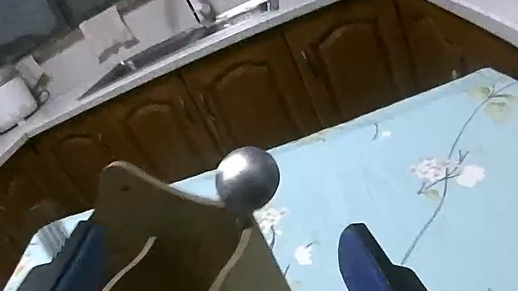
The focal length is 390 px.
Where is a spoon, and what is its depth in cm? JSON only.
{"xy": [248, 177], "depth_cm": 20.7}
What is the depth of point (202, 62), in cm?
123.0
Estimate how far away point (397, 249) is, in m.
0.292
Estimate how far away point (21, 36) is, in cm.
205.9
